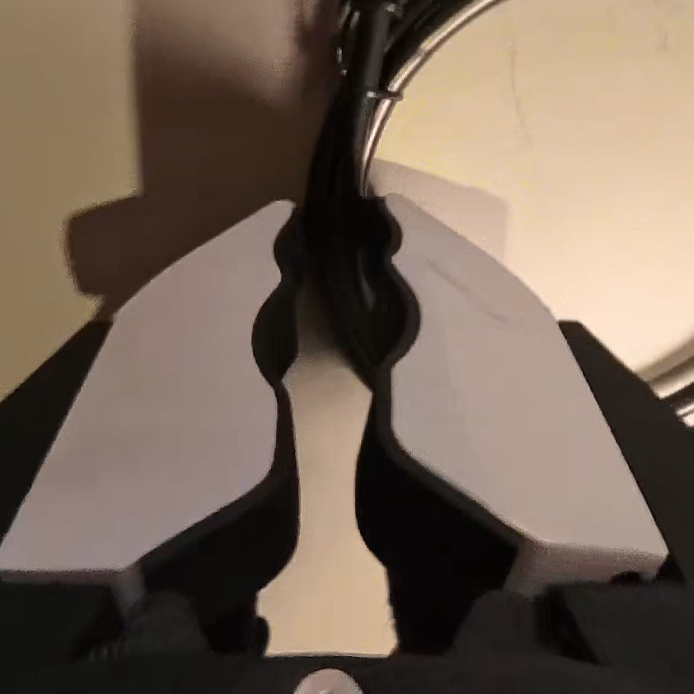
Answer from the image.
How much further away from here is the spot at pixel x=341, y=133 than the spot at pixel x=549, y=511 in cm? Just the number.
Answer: 5
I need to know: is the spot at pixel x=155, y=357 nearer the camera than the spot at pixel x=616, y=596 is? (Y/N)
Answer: N.
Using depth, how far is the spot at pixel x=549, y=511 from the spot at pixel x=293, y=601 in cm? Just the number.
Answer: 13
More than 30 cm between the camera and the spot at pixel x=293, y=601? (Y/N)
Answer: N.
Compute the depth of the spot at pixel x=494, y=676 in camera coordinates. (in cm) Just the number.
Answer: 6
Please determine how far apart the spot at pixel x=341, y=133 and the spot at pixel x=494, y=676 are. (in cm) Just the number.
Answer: 10
